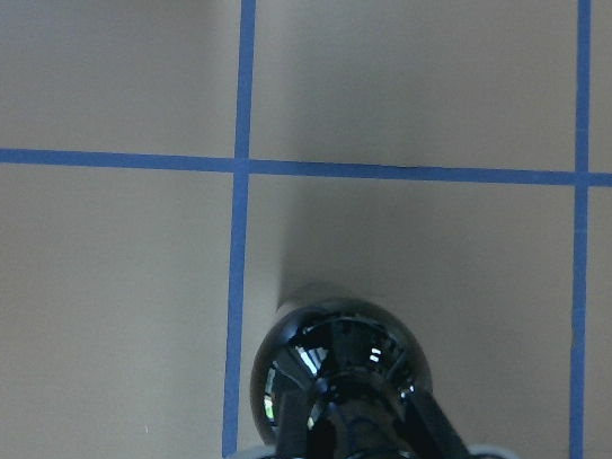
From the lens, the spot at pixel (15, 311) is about fourteen inches away.
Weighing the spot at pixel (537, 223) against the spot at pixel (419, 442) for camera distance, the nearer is the spot at pixel (419, 442).
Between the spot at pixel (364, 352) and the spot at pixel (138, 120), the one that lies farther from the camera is the spot at pixel (138, 120).
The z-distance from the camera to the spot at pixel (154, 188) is fourteen inches.
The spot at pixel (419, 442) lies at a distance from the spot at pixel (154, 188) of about eleven inches.
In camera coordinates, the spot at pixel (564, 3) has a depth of fifteen inches.
